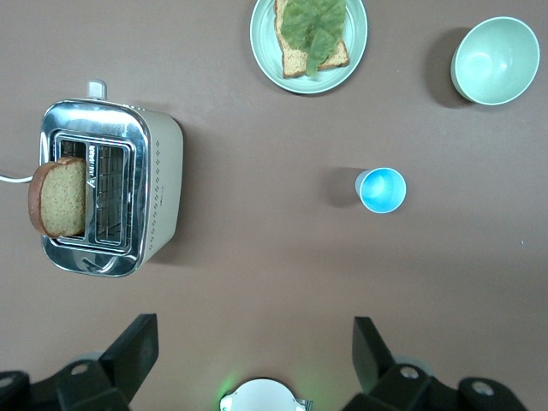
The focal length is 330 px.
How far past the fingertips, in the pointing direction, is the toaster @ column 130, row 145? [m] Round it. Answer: 0.29 meters ahead.
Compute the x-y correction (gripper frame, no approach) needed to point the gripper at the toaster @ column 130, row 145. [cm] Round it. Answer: The gripper should go 19 centimeters left and 12 centimeters up.
